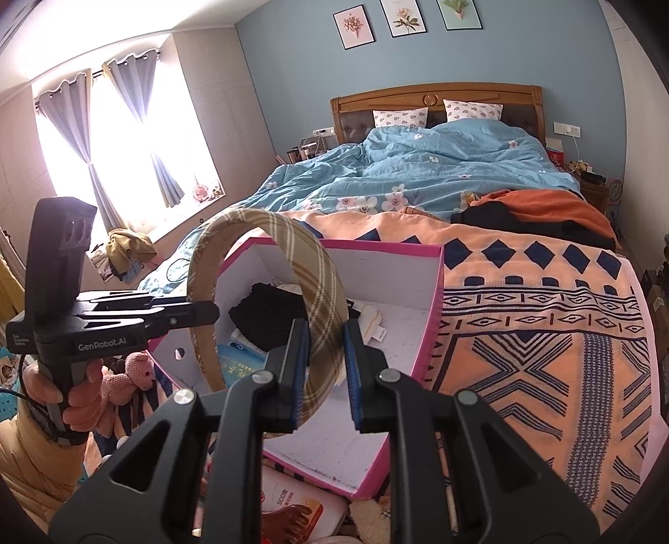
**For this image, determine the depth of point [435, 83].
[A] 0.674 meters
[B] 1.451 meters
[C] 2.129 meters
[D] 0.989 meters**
[B]

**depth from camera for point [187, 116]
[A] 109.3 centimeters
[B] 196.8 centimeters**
[B]

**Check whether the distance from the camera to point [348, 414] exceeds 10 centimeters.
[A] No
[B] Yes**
[B]

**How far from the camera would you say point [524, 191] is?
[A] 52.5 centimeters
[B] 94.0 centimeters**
[A]

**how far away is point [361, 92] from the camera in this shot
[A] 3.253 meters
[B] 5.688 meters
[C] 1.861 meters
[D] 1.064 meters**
[C]

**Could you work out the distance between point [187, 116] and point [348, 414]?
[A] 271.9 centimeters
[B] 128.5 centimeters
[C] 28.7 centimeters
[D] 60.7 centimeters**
[A]

